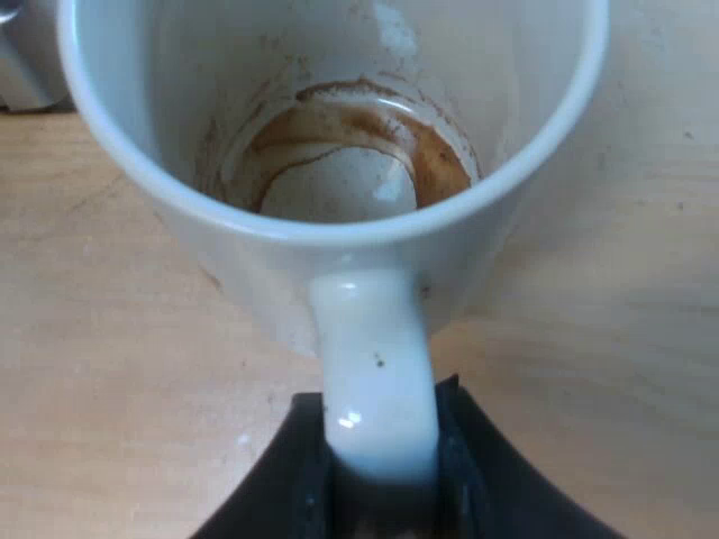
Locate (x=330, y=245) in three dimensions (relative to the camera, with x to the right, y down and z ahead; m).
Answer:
(-0.005, -0.005, 0.093)

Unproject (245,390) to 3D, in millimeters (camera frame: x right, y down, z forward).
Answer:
(-43, 37, 236)

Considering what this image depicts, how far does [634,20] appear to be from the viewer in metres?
0.249

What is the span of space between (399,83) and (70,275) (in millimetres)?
145

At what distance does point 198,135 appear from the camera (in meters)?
0.156

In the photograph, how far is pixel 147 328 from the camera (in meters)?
0.244

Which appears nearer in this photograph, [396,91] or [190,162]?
[190,162]

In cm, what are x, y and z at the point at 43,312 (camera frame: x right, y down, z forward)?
(-11.7, 1.1, 24.8)

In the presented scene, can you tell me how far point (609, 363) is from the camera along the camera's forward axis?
0.226 m

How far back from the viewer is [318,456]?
8.8cm

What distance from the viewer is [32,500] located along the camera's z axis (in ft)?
0.771

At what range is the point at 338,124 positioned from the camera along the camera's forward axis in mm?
187

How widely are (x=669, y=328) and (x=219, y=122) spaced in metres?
0.157

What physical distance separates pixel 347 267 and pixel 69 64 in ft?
0.165

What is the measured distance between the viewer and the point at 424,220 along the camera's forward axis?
0.096 metres

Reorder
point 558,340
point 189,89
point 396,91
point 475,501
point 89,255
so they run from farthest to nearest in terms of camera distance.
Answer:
point 89,255 → point 558,340 → point 396,91 → point 189,89 → point 475,501

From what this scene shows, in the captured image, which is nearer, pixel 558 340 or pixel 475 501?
pixel 475 501

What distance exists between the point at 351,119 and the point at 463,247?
8.6 cm

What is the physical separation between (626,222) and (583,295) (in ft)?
0.096

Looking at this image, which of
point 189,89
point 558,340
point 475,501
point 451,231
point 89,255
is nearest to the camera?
point 475,501

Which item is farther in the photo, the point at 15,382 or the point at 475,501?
the point at 15,382

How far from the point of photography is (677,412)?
221 mm

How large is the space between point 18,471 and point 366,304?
0.193m
